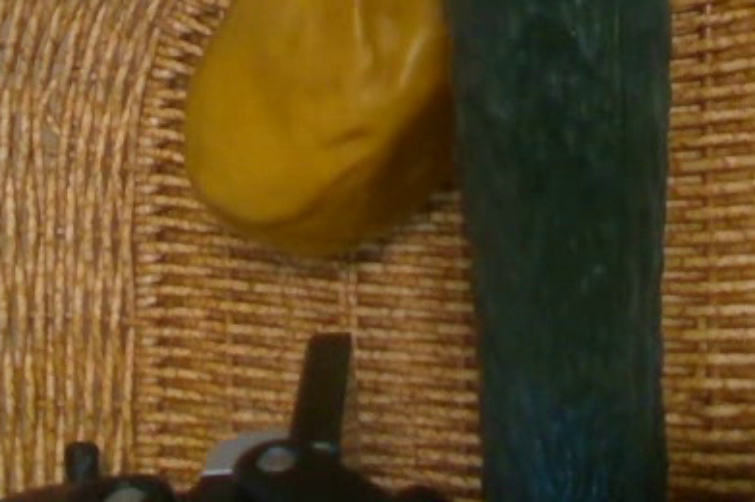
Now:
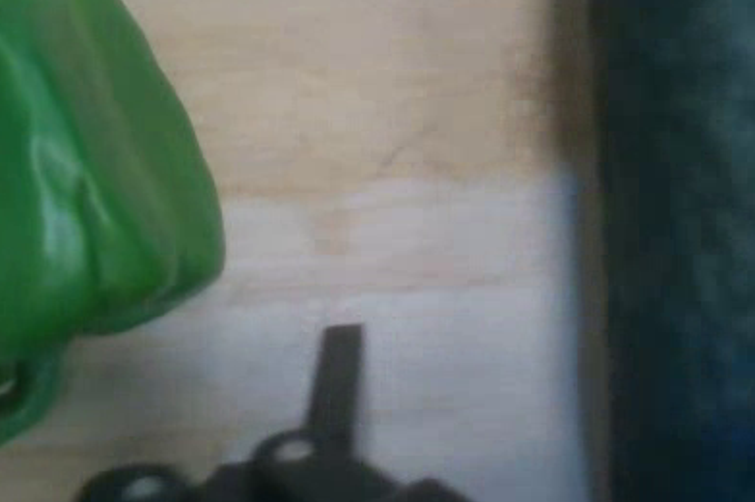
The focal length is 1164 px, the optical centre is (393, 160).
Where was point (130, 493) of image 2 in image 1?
on the gripper
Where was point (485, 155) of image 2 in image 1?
out of view
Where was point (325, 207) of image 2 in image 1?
out of view
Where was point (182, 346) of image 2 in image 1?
out of view
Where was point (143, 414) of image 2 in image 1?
out of view
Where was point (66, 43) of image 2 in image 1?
out of view
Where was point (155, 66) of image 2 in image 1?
out of view
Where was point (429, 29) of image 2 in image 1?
out of view
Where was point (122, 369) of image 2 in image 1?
out of view
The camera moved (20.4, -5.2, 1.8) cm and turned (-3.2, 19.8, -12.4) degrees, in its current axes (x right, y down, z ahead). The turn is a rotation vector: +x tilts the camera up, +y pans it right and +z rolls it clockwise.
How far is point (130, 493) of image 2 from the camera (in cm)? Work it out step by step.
Match in image 1: it moves with the camera, so can't triangulate
Estimated depth ≈ 12.1 cm
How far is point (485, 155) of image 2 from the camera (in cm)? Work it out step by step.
Match in image 1: out of view, so can't triangulate
Estimated depth ≈ 23.3 cm
